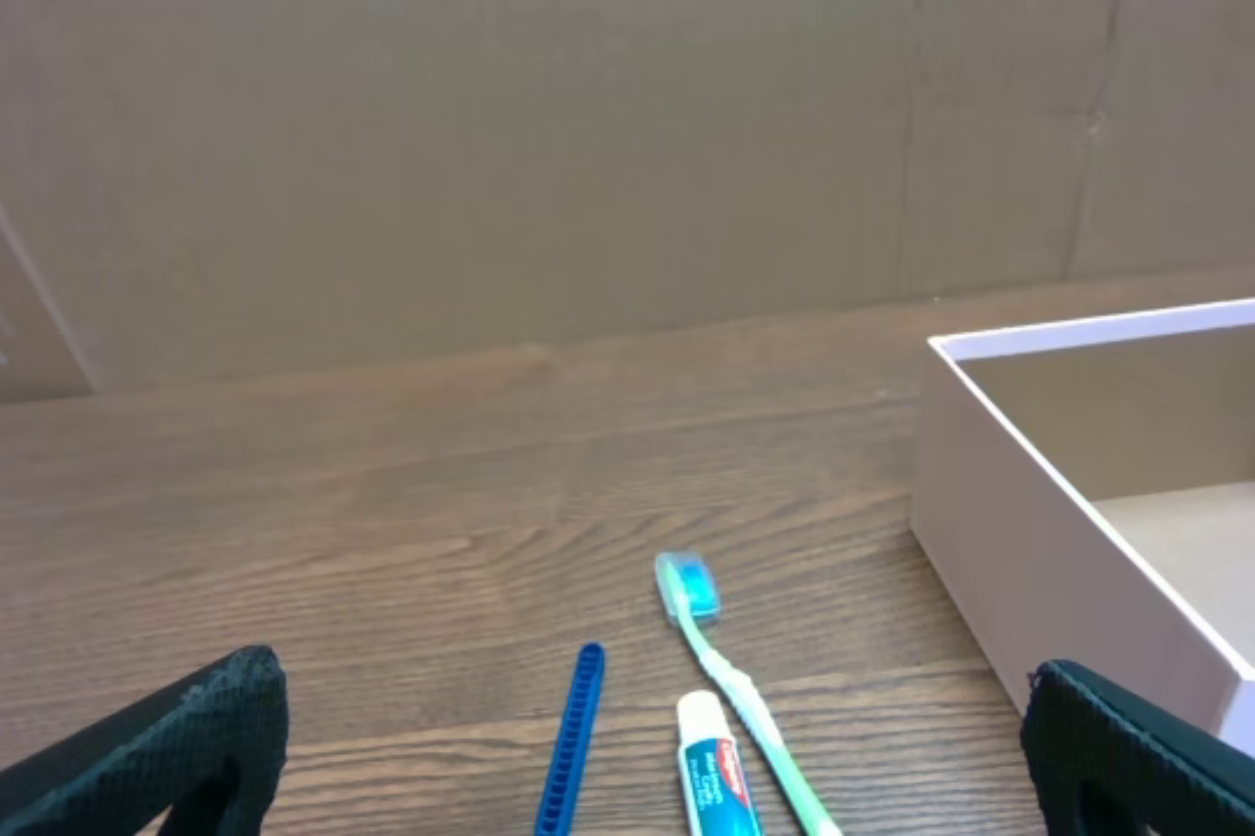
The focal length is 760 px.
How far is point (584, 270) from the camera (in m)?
0.583
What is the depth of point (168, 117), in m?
0.503
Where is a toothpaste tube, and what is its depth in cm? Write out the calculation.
Position in the image: (714, 786)
Edges: (682, 776), (740, 759)
Size in the image = √((740 - 682)² + (776 - 759)²) = 60 px
Real size ≈ 2.0 cm
Distance from the camera = focal length × real size / size in the image = 760 × 2.0 / 60 = 25.3 cm
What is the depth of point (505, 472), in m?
0.449
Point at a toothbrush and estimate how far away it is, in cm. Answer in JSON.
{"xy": [689, 591], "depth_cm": 33.0}
